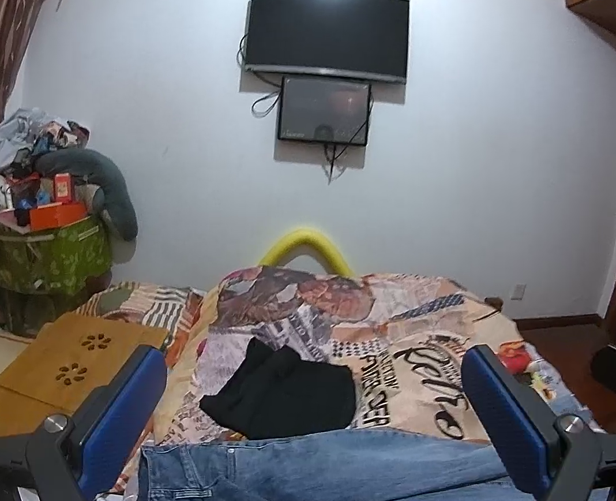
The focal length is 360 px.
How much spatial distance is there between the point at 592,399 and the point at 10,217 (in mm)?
2836

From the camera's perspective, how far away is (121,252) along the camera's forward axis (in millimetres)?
1695

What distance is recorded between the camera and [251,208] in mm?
1656

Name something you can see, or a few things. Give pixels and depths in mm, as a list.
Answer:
- television (326, 30): 1374 mm
- printed blanket (427, 337): 751 mm
- wooden lap tray (81, 366): 629 mm
- black garment (284, 395): 635 mm

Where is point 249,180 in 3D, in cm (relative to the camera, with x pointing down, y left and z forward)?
(-32.7, 27.4, 162.1)

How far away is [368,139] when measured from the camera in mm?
1580

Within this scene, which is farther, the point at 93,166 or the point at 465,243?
the point at 465,243

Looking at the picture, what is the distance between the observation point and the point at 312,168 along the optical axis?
1614 millimetres

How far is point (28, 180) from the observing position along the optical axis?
1.29 m

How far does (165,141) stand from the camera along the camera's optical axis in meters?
1.56

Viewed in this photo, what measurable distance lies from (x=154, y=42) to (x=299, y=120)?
0.86m

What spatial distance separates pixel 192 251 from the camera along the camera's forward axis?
1.71m

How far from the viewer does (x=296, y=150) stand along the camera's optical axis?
1589 mm

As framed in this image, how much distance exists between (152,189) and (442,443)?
1.63 m

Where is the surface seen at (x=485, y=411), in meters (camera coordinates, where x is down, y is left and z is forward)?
(0.051, -0.057, 0.094)

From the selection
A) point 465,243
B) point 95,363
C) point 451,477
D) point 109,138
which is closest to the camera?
point 451,477

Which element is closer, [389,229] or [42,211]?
[42,211]

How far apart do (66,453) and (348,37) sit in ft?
5.51
